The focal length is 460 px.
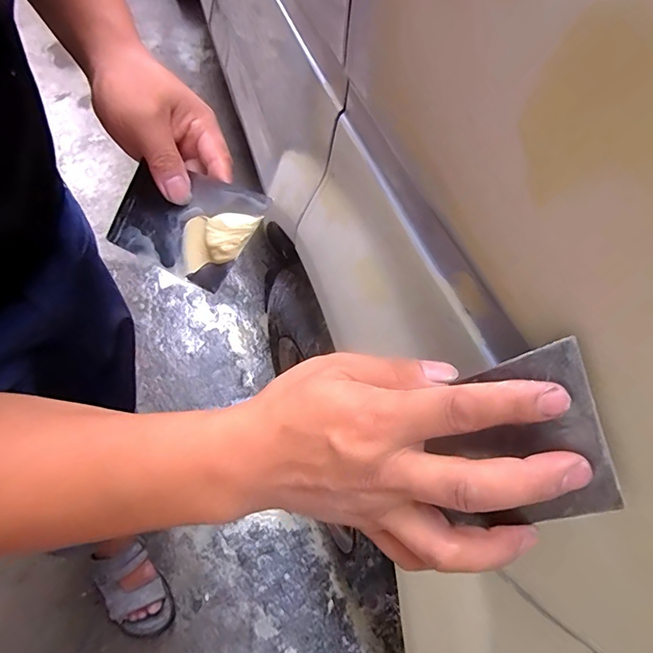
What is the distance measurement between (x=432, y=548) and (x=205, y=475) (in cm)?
10.9

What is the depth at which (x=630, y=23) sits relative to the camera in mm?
162

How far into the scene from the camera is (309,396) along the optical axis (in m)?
0.215

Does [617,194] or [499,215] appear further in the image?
[499,215]

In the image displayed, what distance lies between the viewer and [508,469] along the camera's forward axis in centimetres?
18.8

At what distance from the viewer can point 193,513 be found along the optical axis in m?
0.224

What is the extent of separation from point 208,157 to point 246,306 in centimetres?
106.2

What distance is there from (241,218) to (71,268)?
342 mm

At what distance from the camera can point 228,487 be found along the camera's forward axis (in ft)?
0.725

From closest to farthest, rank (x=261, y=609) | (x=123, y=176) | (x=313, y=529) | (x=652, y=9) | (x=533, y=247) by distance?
(x=652, y=9)
(x=533, y=247)
(x=261, y=609)
(x=313, y=529)
(x=123, y=176)

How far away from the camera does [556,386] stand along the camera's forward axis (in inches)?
7.68

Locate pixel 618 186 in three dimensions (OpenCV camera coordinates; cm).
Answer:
(11.9, -5.7, 18.7)

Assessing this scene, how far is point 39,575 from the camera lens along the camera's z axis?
0.930m

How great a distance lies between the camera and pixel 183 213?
327 mm

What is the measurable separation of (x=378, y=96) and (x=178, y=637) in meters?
0.987

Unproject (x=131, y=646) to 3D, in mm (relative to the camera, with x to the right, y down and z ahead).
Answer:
(-369, 604, 863)

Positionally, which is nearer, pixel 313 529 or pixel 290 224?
pixel 290 224

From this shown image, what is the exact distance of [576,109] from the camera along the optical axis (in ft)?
0.625

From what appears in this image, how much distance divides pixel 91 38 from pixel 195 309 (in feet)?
3.444

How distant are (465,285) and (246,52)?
1.177 metres

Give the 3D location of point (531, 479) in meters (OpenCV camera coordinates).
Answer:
(0.083, 0.062, 0.184)

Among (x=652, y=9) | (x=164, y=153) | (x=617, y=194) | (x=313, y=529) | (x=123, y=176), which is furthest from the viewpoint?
(x=123, y=176)
